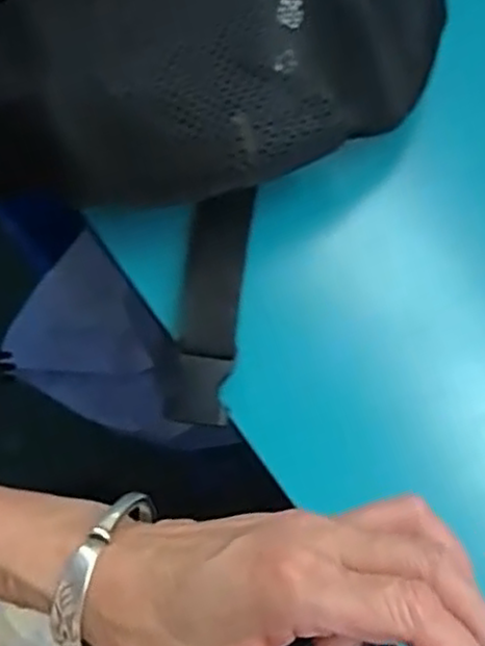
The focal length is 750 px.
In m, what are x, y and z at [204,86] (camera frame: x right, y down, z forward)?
(-0.016, -0.098, 0.347)

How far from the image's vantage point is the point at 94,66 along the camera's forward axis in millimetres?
329

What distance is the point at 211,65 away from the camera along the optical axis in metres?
0.348

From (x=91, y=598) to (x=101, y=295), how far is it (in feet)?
1.989

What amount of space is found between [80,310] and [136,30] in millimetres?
521

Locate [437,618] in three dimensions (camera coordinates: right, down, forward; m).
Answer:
(0.057, 0.086, 0.207)

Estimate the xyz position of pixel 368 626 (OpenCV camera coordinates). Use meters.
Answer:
(0.037, 0.088, 0.207)

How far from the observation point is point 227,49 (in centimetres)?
35.1

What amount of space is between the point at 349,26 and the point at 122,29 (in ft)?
0.352

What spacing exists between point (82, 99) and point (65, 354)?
1.801ft

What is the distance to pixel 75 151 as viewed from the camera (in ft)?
1.155

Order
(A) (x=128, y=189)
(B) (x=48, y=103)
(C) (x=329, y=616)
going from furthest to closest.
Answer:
1. (A) (x=128, y=189)
2. (B) (x=48, y=103)
3. (C) (x=329, y=616)

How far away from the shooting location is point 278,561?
0.213 meters

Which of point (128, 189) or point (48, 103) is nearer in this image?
point (48, 103)

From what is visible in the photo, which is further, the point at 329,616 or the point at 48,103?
the point at 48,103

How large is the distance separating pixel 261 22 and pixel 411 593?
0.259 m

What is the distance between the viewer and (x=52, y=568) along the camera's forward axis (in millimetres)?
240

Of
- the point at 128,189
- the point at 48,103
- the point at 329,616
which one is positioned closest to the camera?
the point at 329,616

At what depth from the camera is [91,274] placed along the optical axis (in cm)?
82.2

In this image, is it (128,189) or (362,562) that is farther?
(128,189)

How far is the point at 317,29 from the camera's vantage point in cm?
36.9

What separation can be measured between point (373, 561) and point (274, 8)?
25.2 centimetres

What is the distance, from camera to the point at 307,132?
1.173ft
